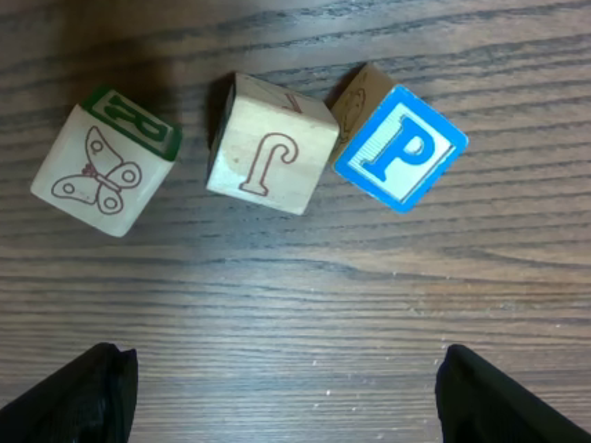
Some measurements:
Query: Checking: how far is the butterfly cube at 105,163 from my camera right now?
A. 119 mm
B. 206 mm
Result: A
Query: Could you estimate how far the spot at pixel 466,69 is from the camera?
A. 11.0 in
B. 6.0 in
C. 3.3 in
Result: B
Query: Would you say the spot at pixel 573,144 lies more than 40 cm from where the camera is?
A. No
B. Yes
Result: A
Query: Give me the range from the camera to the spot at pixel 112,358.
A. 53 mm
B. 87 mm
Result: B
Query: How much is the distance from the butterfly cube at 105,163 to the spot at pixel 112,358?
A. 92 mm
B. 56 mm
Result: B
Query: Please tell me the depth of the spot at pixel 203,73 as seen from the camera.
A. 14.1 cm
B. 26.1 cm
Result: A
